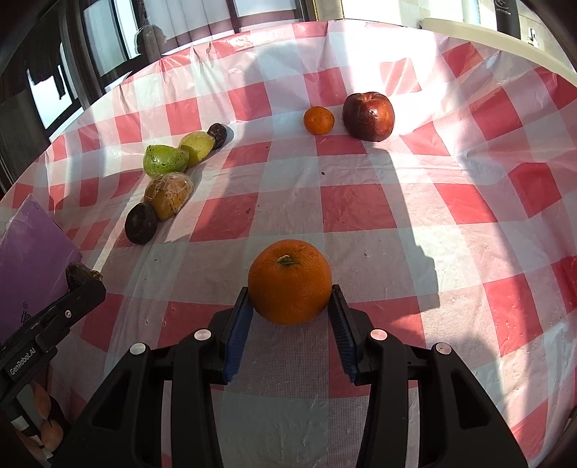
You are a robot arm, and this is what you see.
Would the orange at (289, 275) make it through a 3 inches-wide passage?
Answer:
yes
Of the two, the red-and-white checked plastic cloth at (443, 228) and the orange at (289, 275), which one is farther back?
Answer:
the red-and-white checked plastic cloth
